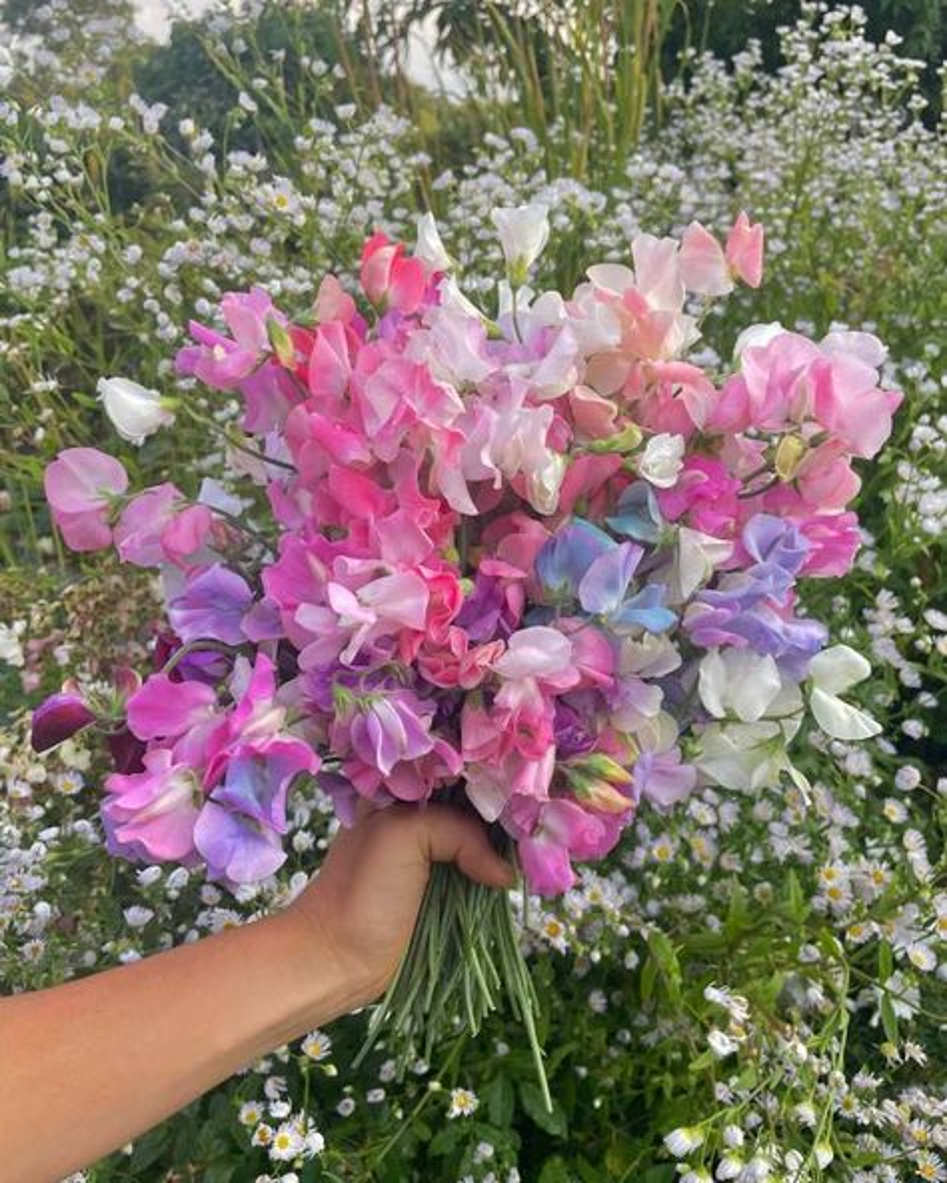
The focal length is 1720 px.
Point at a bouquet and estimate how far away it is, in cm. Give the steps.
Pixel: (478, 572)
Endpoints: (40, 746), (892, 392)
Size in pixels = sqrt((892 - 40)^2 + (746 - 392)^2) = 923 px
Actual size: about 39.8 cm
Distance = focal length * actual size / size in pixels = 1720 * 39.8 / 923 = 74.2 cm
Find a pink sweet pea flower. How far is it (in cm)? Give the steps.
Pixel: (152, 810)
Endpoints: (138, 860), (170, 752)
Size in pixels = sqrt((170 - 138)^2 + (860 - 752)^2) = 113 px
Actual size: about 4.6 cm
Distance = focal length * actual size / size in pixels = 1720 * 4.6 / 113 = 70.0 cm
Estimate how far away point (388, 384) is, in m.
0.709
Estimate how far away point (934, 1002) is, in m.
1.067
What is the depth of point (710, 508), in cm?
74.1
